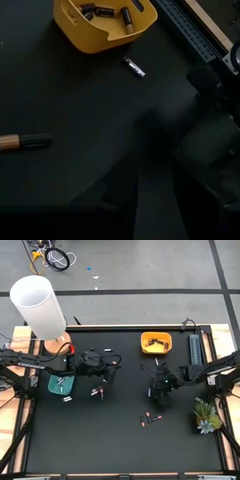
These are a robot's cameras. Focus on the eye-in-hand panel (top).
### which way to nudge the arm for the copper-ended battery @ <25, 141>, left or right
left

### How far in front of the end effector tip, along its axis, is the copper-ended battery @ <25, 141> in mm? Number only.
97

